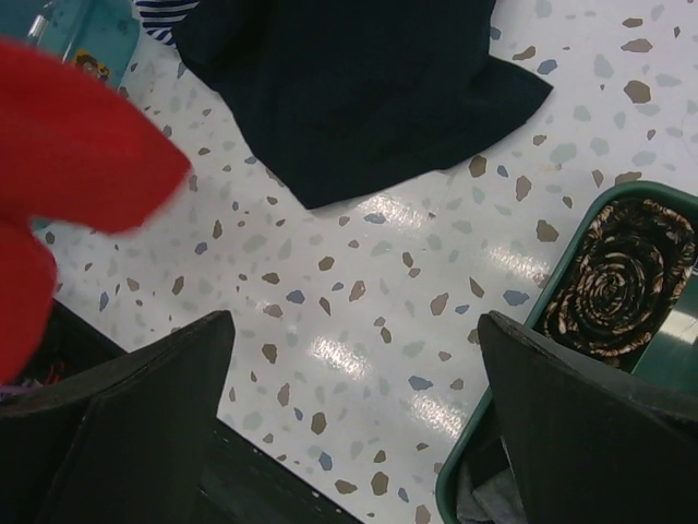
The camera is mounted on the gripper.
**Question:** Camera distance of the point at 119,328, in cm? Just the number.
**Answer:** 46.2

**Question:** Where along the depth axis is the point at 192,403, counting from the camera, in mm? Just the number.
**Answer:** 114

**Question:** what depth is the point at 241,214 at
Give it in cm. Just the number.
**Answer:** 43.0

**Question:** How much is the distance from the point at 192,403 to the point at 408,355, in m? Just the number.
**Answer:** 0.262

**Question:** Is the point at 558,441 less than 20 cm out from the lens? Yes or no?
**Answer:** Yes.

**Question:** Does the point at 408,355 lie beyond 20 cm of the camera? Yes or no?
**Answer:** Yes.

